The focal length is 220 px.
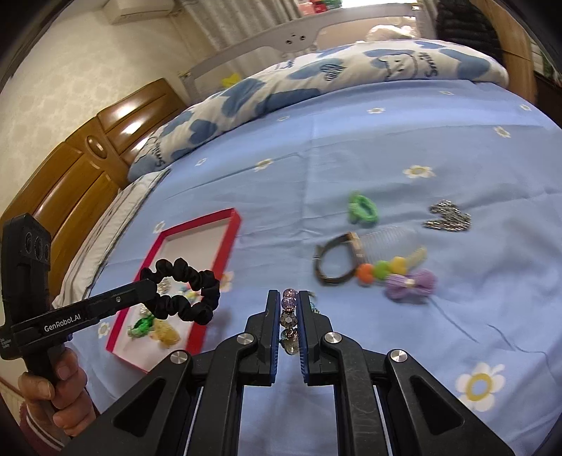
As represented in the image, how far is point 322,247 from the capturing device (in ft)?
0.855

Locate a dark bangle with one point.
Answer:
[335,261]

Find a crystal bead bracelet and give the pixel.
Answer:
(289, 320)

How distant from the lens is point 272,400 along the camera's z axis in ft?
0.520

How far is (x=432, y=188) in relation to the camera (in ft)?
0.816

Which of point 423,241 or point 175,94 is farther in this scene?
point 175,94

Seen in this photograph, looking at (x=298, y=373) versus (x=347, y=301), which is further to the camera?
(x=347, y=301)

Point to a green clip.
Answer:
[361,207]

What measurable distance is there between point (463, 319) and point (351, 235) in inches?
6.03

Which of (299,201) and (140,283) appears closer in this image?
(140,283)

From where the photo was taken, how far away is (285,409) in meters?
0.148

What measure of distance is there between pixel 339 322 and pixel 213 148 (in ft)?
2.549

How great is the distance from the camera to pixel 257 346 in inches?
3.08

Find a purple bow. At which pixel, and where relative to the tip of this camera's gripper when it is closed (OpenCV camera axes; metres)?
(410,282), offset (0.109, 0.000, 0.037)

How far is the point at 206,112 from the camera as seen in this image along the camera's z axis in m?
0.784

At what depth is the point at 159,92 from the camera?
1169 millimetres

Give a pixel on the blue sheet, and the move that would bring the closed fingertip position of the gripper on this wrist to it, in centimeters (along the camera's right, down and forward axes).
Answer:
(386, 147), offset (18.7, -21.2, 21.7)

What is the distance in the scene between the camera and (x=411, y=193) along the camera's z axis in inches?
10.11

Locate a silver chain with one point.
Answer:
[448, 217]

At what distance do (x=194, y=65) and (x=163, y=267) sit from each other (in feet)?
5.987

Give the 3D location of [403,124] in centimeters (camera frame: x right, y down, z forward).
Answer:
(26.3, -26.1, 38.1)

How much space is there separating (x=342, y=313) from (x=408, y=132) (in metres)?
0.389

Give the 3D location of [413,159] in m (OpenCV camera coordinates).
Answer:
(0.216, -0.139, 0.300)
